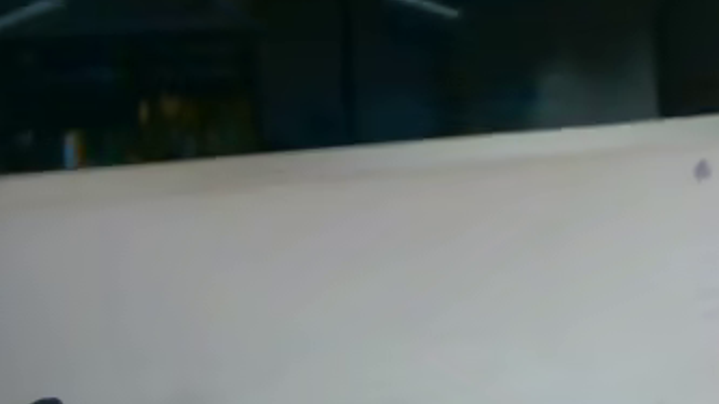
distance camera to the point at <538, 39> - 66.9 cm
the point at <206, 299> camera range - 62.9 cm
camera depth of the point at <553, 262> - 67.7 cm
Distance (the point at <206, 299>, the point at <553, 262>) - 32.8 cm
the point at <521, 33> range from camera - 66.6 cm
